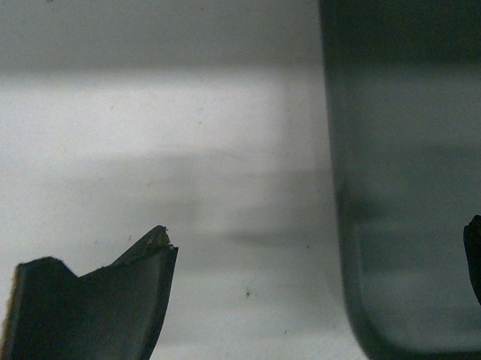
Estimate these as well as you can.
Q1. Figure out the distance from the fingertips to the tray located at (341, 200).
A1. Approx. 4.3 cm.

